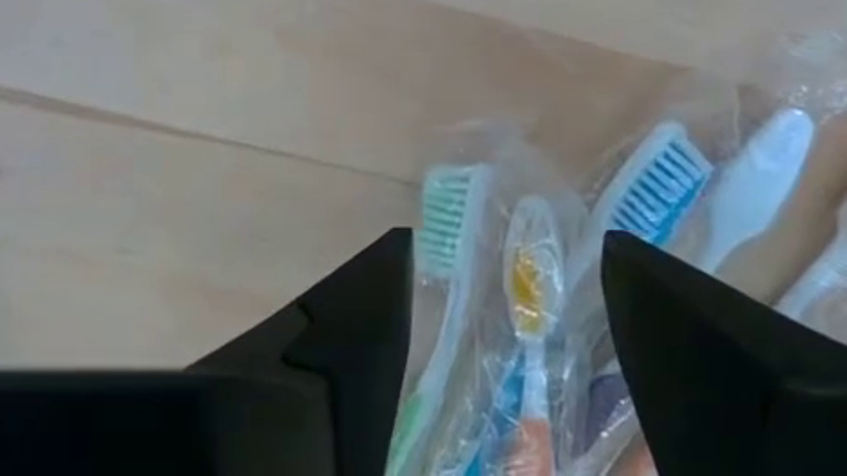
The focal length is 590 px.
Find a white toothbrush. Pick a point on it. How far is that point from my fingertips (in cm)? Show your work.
Where the fingertips would meet: at (510, 253), depth ≈ 10.9 cm
White toothbrush: at (761, 176), depth ≈ 13.3 cm
Ahead = object depth - fingertip depth = 13.3 - 10.9 = 2.4 cm
Right of the fingertips ≈ 6.0 cm
Down from the fingertips ≈ -1.3 cm
Total distance = √(ahead² + right² + down²) = √(2.4² + 6.0² + (-1.3)²) = 6.6 cm
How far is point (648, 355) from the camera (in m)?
0.084
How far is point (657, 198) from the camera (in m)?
0.137
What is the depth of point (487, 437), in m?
0.160
